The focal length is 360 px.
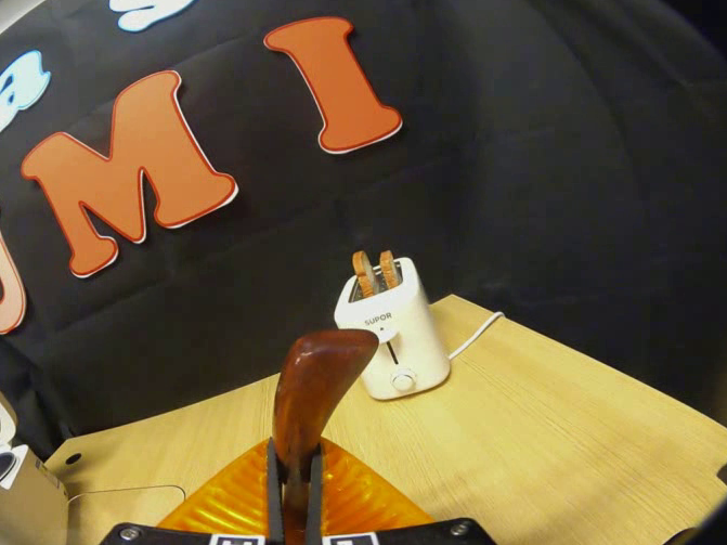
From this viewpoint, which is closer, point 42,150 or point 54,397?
point 42,150

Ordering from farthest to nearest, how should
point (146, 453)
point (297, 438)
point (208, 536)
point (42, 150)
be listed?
1. point (146, 453)
2. point (42, 150)
3. point (297, 438)
4. point (208, 536)

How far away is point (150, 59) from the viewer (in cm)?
38.9

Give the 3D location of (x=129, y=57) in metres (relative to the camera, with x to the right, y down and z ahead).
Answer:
(-0.363, -0.431, 0.378)

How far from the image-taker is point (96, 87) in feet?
1.238

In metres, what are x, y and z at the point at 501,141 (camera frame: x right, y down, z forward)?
(0.247, -0.251, 0.527)

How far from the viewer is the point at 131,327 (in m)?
0.516

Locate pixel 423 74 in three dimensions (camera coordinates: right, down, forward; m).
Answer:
(0.122, -0.379, 0.499)

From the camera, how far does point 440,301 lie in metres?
0.667

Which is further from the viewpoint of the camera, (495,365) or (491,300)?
(491,300)

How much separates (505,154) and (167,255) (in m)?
0.599

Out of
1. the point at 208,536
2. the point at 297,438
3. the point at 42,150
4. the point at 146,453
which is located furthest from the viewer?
the point at 146,453

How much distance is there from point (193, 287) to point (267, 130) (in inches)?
12.33

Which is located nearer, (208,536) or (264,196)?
(208,536)

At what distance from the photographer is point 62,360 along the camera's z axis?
49.9cm

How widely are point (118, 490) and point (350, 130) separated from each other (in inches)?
30.64

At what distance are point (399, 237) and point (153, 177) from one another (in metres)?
0.415

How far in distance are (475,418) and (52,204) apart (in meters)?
0.746

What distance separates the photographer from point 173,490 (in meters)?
0.354

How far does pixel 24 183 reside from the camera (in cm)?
38.0

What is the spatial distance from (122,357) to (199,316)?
0.203 metres

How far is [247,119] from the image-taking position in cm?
46.1

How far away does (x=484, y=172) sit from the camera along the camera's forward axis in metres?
0.563
